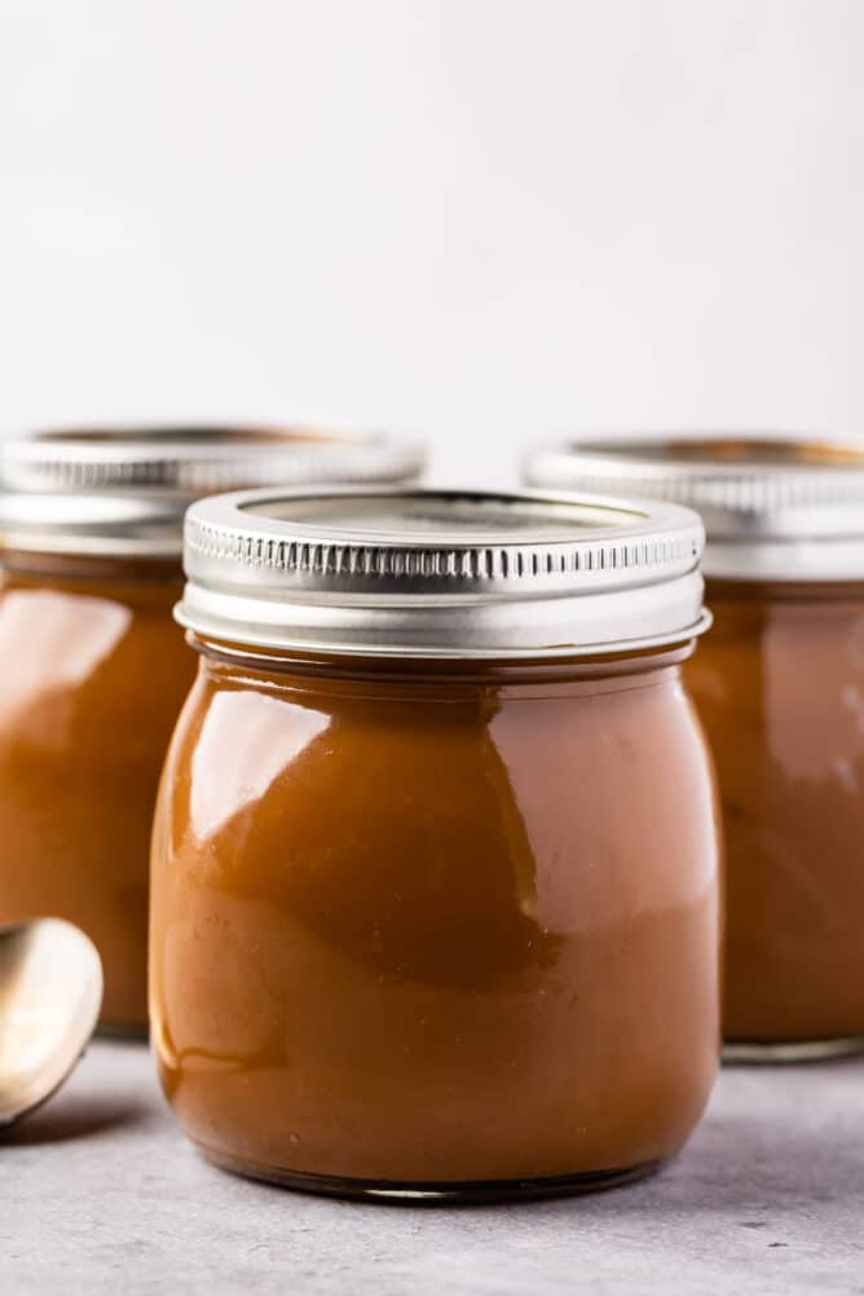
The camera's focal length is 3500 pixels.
**Which would the camera see as farther away: the spot at pixel 853,499 or the small glass jar at 436,843?**
The spot at pixel 853,499

**Which would the camera see as farther away: the spot at pixel 98,785 or the spot at pixel 439,890?**
The spot at pixel 98,785

**From the camera, how far is the jar lid at 442,573?**
Approx. 18.7 inches

**Tell me how far into the scene the spot at pixel 233,894 sits, measured from the camera.**
Approx. 19.1 inches

**The jar lid at 442,573 and the spot at pixel 233,894: distance?**
Approx. 2.1 inches

